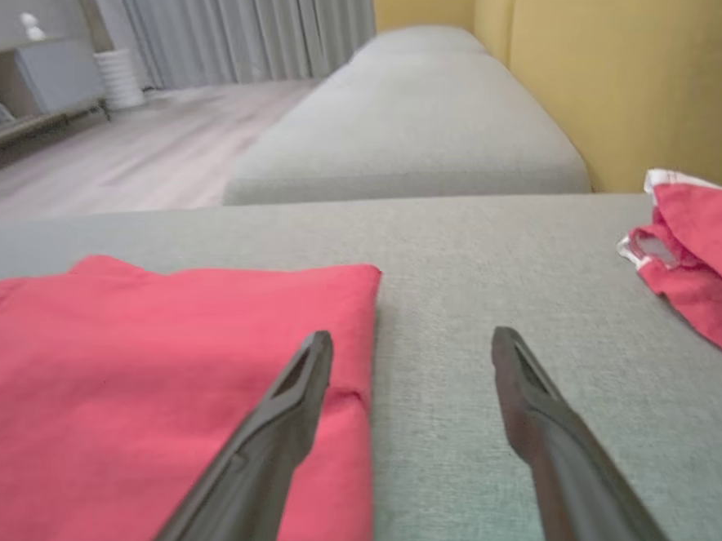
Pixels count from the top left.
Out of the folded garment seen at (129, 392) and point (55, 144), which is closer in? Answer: Of the folded garment seen at (129, 392) and point (55, 144), the shallower in depth is the folded garment seen at (129, 392).
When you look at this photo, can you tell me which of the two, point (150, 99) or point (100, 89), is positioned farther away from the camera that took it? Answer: Ranking point (150, 99) and point (100, 89) by depth, the farther comes out as point (150, 99).
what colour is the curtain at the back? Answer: The curtain is grey.
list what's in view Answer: cloths, gripper fingers, sofa, curtain, floor, cabinet
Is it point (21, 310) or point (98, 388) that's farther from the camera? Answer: Out of point (21, 310) and point (98, 388), the one further from the camera is point (21, 310).
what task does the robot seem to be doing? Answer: It looks like it's folding or handling cloth on a padded surface.
